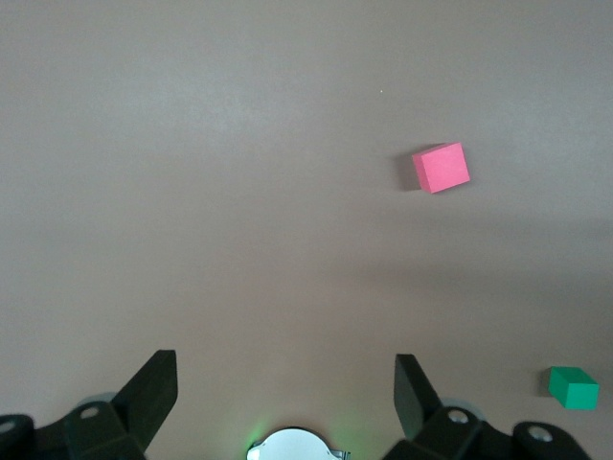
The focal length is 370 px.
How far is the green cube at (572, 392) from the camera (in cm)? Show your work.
Physical size ~ 7.1 cm
Endpoints: (572, 409), (574, 367)
Size in the image = sqrt((574 - 572)**2 + (409 - 367)**2) = 42 px
Distance from the camera = focal length * physical size / size in the image = 370 * 7.1 / 42 = 62.5 cm
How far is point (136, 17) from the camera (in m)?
0.58
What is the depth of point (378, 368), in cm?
68.6
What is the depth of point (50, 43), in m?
0.59
